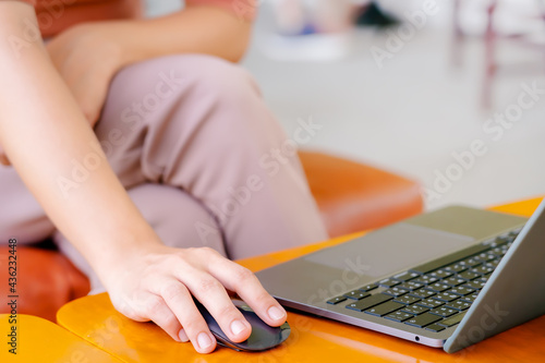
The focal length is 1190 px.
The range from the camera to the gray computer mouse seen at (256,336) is 43 inches.
